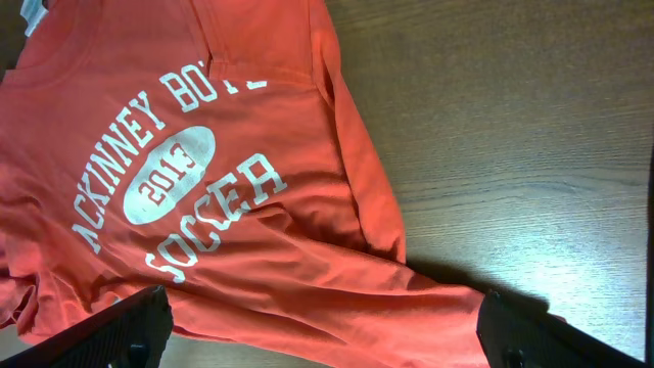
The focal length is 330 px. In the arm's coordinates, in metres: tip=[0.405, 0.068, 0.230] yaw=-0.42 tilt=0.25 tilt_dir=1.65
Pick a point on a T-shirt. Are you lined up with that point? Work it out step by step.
T-shirt: pixel (194, 183)
Where the gripper would land: (355, 171)
Error right in the picture: about -0.169 m
Error up in the picture: about -0.019 m
Picture right, in the arm's axes = (cos(yaw), sin(yaw)) = (cos(-0.42), sin(-0.42)) = (0.913, -0.408)
Picture up, in the arm's axes = (-sin(yaw), cos(yaw)) = (0.408, 0.913)
Move = error right * picture right + error up * picture up = -0.169 * (0.913, -0.408) + (-0.019) * (0.408, 0.913) = (-0.162, 0.052) m
New position = tip + move = (0.405, 0.068) + (-0.162, 0.052) = (0.243, 0.120) m
Distance to move = sqrt((-0.162)^2 + 0.052^2) = 0.170 m
Lined up (within 0.02 m)? 0.170 >= 0.02, so no
